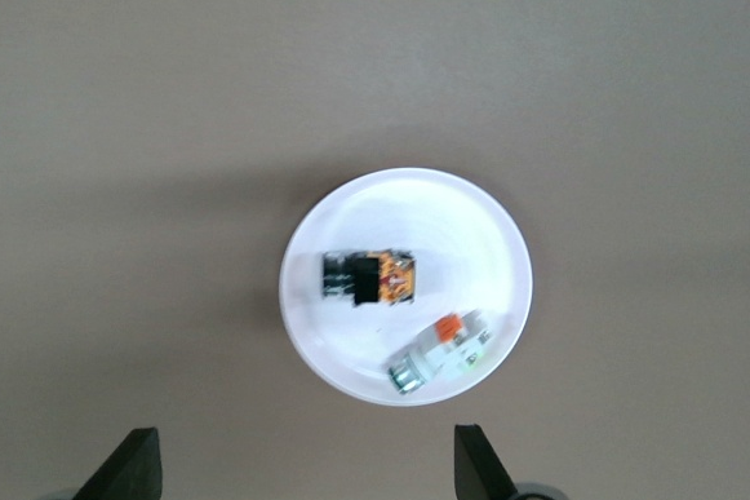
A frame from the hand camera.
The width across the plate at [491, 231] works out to 189 millimeters.
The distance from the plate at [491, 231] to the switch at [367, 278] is 99 millimeters.
